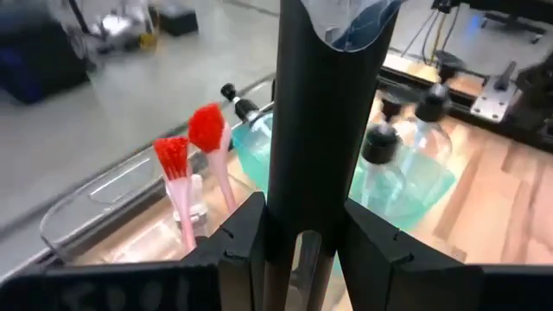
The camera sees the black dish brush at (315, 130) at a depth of 72 mm.
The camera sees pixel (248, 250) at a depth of 64 mm.
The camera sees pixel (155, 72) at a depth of 2684 mm.
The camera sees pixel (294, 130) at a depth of 74 mm.
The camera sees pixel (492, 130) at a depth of 514 mm.
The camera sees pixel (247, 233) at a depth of 72 mm.
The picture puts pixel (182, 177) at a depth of 288 mm.
